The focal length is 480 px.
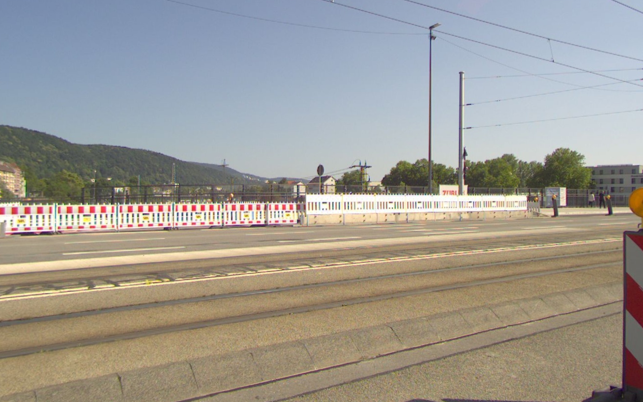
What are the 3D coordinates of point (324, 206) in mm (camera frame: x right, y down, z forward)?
(129, 248, 23507)

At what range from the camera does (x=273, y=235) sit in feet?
51.5

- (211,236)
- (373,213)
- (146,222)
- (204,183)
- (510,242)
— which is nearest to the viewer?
(510,242)

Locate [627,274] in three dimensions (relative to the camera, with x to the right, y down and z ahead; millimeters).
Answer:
(2081, 478, 3536)

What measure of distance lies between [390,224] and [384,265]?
13.1 m

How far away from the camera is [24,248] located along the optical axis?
11.5 meters

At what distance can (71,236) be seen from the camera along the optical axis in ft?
49.3

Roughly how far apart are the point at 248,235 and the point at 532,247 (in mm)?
8214

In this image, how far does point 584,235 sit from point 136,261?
39.7 ft

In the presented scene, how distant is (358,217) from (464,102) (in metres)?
15.0

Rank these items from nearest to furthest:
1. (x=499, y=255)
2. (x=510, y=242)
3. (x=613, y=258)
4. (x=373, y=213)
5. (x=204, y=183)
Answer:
(x=613, y=258) → (x=499, y=255) → (x=510, y=242) → (x=373, y=213) → (x=204, y=183)

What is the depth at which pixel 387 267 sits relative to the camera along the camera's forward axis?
26.6ft

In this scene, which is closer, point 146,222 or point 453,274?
point 453,274

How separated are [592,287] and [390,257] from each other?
3238 millimetres

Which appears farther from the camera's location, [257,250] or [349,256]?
[257,250]

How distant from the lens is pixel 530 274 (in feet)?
25.1

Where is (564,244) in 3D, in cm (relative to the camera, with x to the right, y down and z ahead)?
(558, 95, 1180)

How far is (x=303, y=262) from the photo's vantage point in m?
8.39

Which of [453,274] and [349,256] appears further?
[349,256]

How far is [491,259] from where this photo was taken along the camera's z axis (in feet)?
30.5

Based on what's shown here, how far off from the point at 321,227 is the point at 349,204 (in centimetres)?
527

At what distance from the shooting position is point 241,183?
3006 cm

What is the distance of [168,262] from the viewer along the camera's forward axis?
8440 mm
